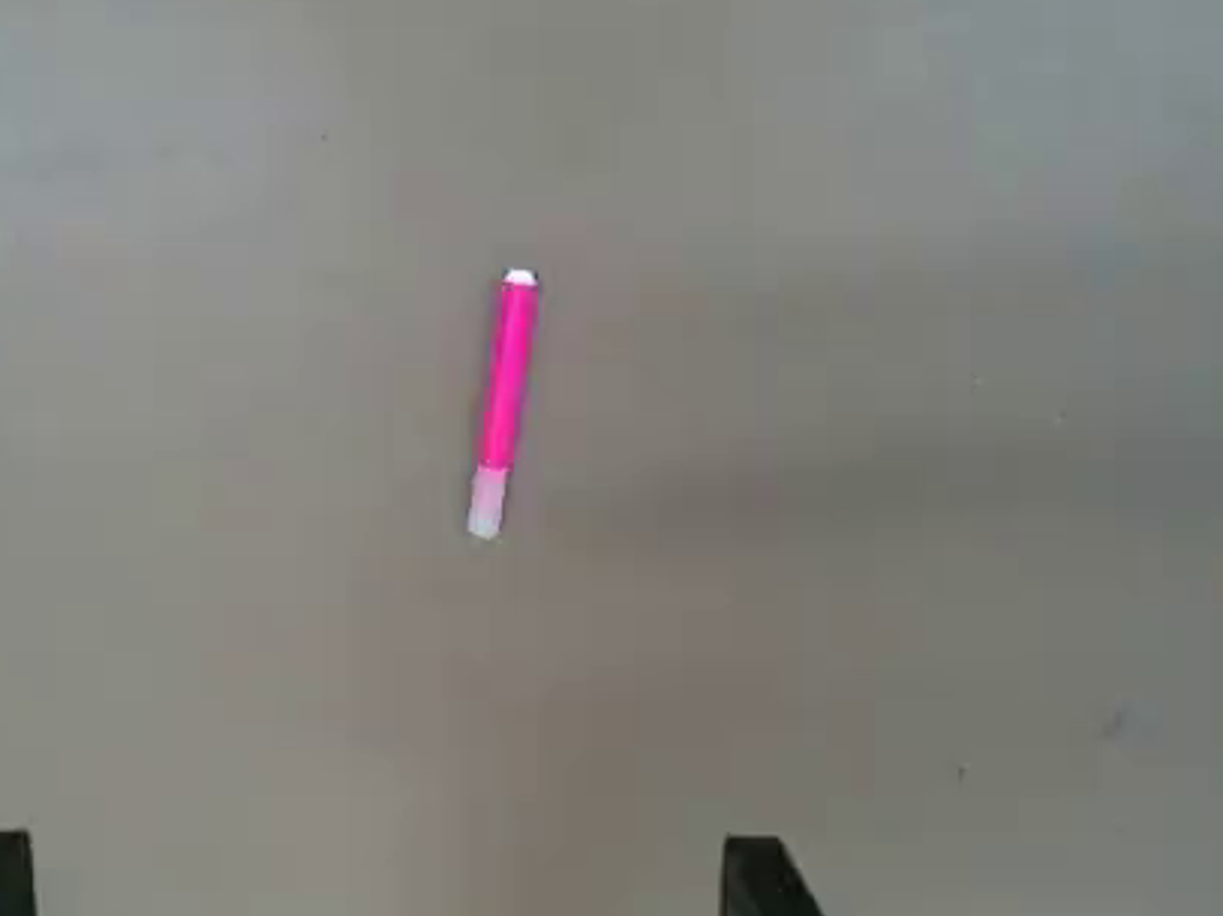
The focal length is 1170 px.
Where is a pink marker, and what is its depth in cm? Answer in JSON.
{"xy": [512, 340], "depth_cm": 55.8}
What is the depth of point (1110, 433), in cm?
58.2
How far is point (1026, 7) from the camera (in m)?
0.536
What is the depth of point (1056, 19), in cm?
53.8
